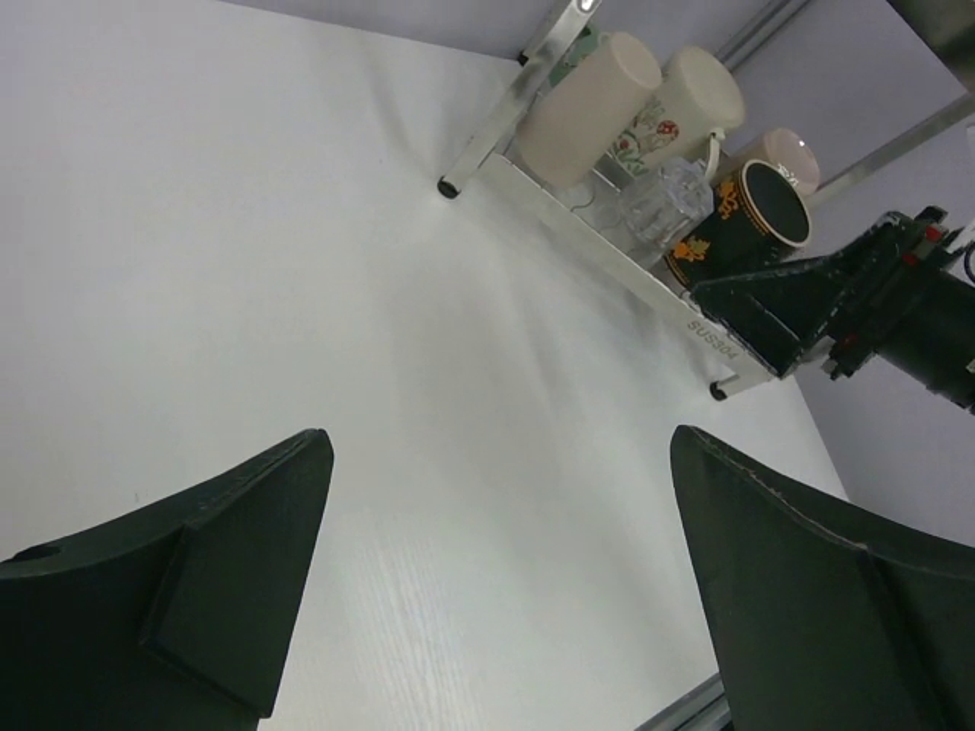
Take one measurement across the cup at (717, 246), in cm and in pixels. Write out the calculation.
Actual size ≈ 14.5 cm
Edge pixels: (675, 278), (794, 190)
Size in pixels = √((794 − 675)² + (278 − 190)²) = 148 px
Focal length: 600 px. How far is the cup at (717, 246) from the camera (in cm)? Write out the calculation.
Distance = focal length × actual size / size in pixels = 600 × 14.5 / 148 = 58.8 cm
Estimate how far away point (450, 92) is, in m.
0.642
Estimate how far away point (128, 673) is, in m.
0.072
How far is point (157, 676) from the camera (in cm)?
7.7
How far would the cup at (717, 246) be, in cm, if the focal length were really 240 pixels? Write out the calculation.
Distance = focal length × actual size / size in pixels = 240 × 14.5 / 148 = 23.5 cm
